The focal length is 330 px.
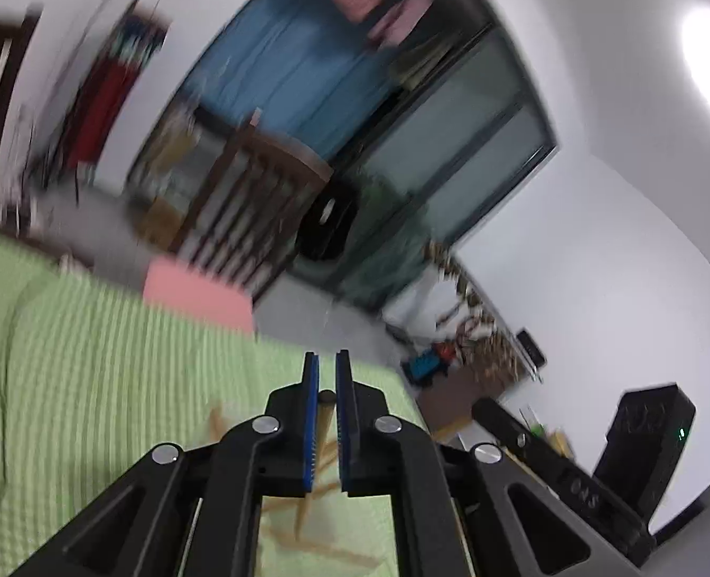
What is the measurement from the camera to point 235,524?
1.85 inches

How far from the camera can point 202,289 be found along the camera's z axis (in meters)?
0.880

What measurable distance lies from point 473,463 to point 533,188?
297.2 centimetres

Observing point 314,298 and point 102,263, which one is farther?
point 314,298

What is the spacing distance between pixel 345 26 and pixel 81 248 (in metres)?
2.531

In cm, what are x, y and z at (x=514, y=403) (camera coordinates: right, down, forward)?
(126.9, 90.0, 221.7)

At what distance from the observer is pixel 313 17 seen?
194.7 centimetres

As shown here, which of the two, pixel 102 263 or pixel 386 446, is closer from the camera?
pixel 386 446

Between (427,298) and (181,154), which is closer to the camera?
(181,154)

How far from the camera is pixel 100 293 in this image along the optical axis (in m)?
0.351

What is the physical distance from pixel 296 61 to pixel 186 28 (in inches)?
60.79

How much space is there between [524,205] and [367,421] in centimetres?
298.6

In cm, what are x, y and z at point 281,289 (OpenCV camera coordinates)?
(-49.9, 0.6, 218.6)

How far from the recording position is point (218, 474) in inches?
2.37

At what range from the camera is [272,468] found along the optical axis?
0.069 meters

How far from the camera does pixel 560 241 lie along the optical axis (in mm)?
2345

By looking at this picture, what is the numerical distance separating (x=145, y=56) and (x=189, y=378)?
1253 millimetres

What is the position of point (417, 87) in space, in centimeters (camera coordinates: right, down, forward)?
(39.9, -119.5, 165.6)

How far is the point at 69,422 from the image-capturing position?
0.721ft

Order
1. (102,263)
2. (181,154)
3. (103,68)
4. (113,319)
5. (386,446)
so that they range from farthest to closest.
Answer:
(181,154) → (102,263) → (103,68) → (113,319) → (386,446)

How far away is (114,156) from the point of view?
47.96 inches

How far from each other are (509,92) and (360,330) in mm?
2179

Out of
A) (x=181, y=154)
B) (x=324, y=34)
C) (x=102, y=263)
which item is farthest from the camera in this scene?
(x=324, y=34)
